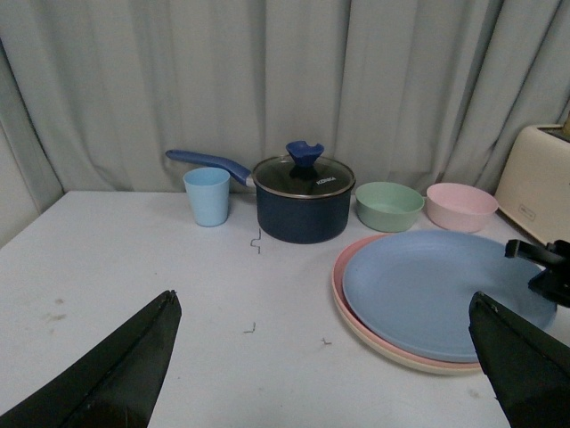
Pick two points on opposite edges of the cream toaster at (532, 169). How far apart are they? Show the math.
Real size ≈ 18.8 cm
Endpoints: (532, 127), (532, 236)
Apparent size = 236 - 127 = 109 px
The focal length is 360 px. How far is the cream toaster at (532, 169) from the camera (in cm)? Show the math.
Depth = focal length · real size / apparent size = 360 · 18.8 / 109 = 62.1 cm
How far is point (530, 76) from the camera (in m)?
0.584
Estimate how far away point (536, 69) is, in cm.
57.4
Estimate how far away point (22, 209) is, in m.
0.600
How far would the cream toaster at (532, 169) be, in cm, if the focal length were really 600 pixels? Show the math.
Depth = focal length · real size / apparent size = 600 · 18.8 / 109 = 103.5 cm
